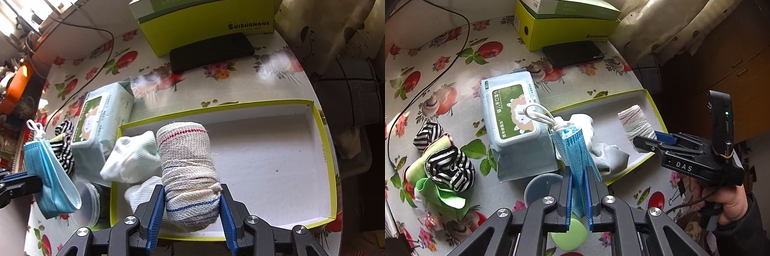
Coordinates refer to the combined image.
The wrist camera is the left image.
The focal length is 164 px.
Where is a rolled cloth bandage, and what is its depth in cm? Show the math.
Position in the image: (187, 163)
Endpoints: (185, 121), (195, 231)
Span in the image = sqrt((195 - 185)**2 + (231 - 121)**2) = 110 px
Physical span ~ 7.9 cm
Distance from the camera = focal length * physical span / span in the image = 164 * 7.9 / 110 = 11.8 cm
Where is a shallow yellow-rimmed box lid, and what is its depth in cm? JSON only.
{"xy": [323, 136], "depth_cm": 15.1}
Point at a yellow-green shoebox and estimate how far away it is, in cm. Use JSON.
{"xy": [206, 9], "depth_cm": 22.0}
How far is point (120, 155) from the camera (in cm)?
18.6
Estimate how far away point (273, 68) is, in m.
0.233
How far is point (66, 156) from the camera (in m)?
0.267
